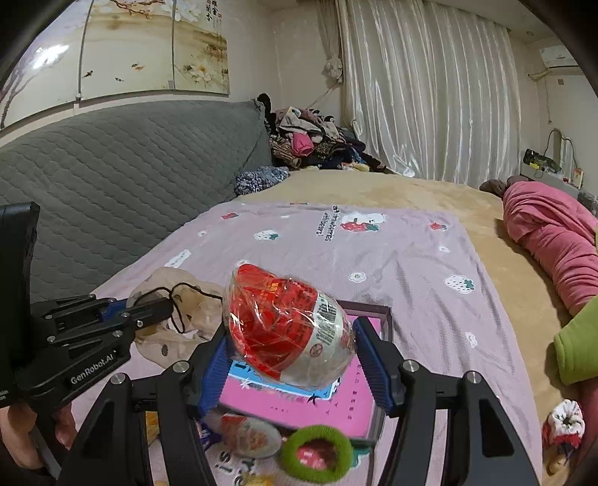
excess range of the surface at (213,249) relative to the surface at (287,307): 21 inches.
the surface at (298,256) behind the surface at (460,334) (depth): 10 inches.
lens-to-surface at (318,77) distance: 77 inches.
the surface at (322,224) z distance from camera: 28 inches.
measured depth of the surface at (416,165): 79 inches.
